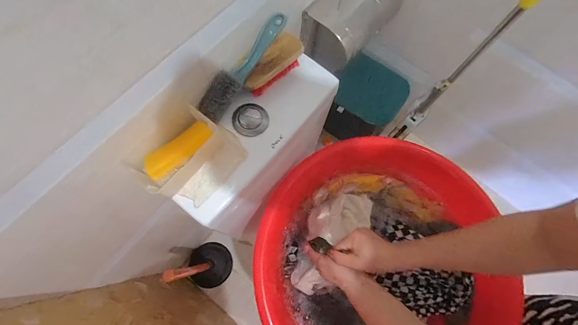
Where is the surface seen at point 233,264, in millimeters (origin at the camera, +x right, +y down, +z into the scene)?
(-220, 408, 1059)

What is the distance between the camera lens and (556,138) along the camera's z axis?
92.4 centimetres

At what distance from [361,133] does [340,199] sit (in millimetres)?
340

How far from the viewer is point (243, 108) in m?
0.442

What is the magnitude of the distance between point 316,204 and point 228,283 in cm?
61.9

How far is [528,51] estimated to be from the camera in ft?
2.463

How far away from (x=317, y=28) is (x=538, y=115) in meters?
0.888

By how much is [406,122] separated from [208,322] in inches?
38.13

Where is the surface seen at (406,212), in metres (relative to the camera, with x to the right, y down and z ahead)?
(0.283, 0.120, 0.641)

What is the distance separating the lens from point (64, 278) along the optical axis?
0.529 meters

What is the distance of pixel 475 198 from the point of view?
0.620 meters

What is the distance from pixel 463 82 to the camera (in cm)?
90.9

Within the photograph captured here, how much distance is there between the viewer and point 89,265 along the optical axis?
22.32 inches

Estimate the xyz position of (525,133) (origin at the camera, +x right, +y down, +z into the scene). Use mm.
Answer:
(859, -107, 966)

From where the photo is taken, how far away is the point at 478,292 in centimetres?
58.3

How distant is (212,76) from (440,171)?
21.20 inches

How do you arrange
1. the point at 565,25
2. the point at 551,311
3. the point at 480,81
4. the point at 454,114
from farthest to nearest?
the point at 454,114
the point at 480,81
the point at 565,25
the point at 551,311

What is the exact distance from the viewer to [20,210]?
0.984 ft

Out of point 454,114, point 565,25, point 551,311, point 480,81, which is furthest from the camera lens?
point 454,114

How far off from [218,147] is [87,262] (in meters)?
0.429

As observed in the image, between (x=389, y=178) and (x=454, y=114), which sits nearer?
(x=389, y=178)

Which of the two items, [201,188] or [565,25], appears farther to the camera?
[565,25]

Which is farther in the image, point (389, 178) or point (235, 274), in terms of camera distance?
point (235, 274)
